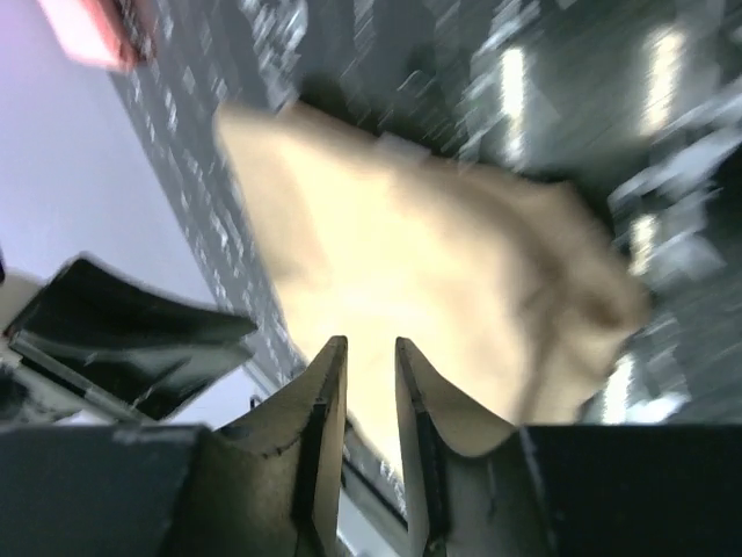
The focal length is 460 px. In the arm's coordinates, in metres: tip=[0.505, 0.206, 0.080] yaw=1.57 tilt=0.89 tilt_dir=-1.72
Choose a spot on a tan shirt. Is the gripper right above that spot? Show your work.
Tan shirt: at (417, 266)
Where the gripper would land: (470, 278)
Gap right in the picture ≈ -0.027 m
Gap up in the picture ≈ -0.012 m (measured in the arm's xy plane; from this camera angle, the point appears above the landing spot)
Picture right, in the arm's axes = (cos(yaw), sin(yaw)) = (cos(1.57), sin(1.57)) = (0.001, 1.000)
Picture up, in the arm's axes = (-sin(yaw), cos(yaw)) = (-1.000, 0.001)
Move = gap right × picture right + gap up × picture up = -0.027 × (0.001, 1.000) + (-0.012) × (-1.000, 0.001) = (0.012, -0.027) m
New position = tip + move = (0.505, 0.206) + (0.012, -0.027) = (0.517, 0.179) m
Distance to move = √(0.012² + (-0.027)²) = 0.030 m
Lined up (within 0.02 m)? 0.030 ≥ 0.02, so no
